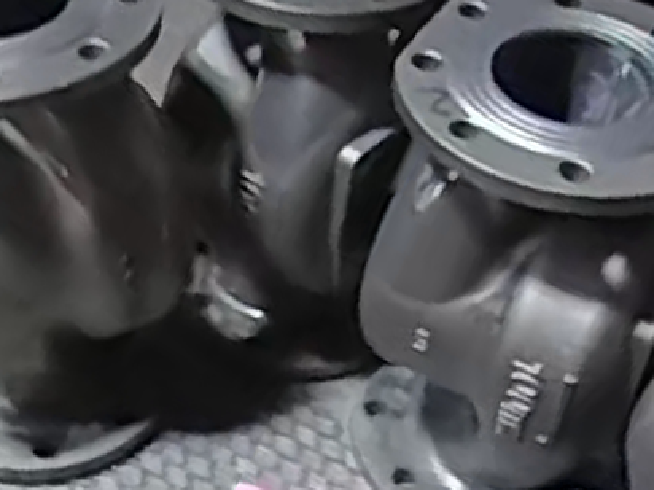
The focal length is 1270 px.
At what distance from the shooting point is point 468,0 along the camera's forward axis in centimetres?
86.5

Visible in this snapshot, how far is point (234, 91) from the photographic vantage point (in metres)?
0.99

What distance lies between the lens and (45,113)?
2.733 feet

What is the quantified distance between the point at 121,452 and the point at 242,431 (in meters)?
0.10

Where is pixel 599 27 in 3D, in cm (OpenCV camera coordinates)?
(18.1, -14.4, 85.1)

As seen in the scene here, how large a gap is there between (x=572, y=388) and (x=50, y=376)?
0.43 metres

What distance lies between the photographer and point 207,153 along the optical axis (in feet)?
3.42

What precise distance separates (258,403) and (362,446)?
0.321 ft

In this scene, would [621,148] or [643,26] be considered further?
[643,26]

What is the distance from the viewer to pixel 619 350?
2.702 feet

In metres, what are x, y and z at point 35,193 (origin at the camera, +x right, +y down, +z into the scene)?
(-0.198, -0.035, 0.861)

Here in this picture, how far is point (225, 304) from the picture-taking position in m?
1.13

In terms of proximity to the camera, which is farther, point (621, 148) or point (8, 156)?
point (8, 156)

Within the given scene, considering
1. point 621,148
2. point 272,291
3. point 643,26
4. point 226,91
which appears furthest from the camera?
point 272,291

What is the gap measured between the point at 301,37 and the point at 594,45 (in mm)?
196

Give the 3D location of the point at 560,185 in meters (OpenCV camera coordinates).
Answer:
(0.135, -0.035, 0.742)

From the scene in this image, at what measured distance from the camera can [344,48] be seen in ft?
2.88

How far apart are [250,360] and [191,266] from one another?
0.333 feet

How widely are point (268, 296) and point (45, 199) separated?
0.31m

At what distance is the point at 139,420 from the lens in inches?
41.42

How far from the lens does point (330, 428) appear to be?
1.06m

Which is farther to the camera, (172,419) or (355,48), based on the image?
(172,419)

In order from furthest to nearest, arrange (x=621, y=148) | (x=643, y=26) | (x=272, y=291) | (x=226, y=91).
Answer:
(x=272, y=291)
(x=226, y=91)
(x=643, y=26)
(x=621, y=148)
